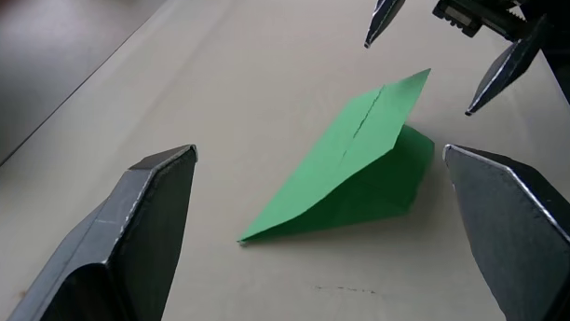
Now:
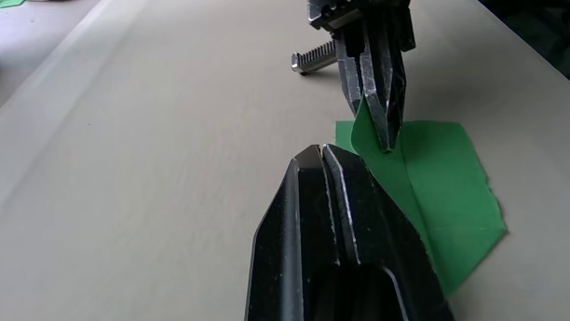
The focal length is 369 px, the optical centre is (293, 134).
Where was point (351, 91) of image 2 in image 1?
moved
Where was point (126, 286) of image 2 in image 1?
[241, 198]
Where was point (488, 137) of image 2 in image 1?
hidden
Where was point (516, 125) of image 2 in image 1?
[550, 177]
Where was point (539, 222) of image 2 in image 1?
hidden
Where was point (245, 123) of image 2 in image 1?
[339, 105]
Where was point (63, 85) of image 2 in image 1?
[190, 22]
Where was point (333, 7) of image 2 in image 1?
moved
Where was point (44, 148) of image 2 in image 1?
[177, 74]
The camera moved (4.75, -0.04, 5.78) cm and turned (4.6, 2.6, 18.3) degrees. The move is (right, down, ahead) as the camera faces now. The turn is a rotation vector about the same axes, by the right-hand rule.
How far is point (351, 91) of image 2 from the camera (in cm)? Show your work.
Same point in image 1: it moved, so can't triangulate
Estimated depth ~ 20.4 cm
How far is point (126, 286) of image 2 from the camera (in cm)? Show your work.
Same point in image 1: (241, 198)
Lens distortion: small
With the camera's turn undone = (241, 198) rotated by (-4.6, -2.6, -18.3) degrees = (251, 245)
Shift in x = 251 - 126 = 125 px
Pixels from centre = 251 - 293 = -42 px
Depth = (focal length * move right - pixels from centre * move ahead) / shift = (369 * 4.75 - (-42) * 5.78) / 125 = (1752.75 - (-242.76)) / 125 = 1995.51 / 125 = 16.0 cm
